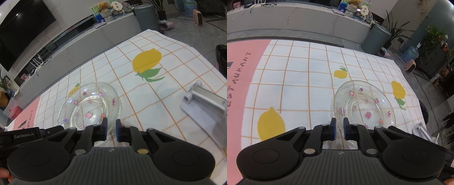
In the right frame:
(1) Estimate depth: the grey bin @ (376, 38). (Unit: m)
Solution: 1.130
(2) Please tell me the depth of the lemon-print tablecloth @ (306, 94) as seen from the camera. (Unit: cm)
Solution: 19.1
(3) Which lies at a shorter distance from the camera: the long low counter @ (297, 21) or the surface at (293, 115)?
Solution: surface at (293, 115)
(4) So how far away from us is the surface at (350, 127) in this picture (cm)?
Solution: 10.9
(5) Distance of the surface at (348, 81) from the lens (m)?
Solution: 0.237
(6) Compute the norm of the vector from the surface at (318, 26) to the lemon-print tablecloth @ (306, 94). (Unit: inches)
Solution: 48.4
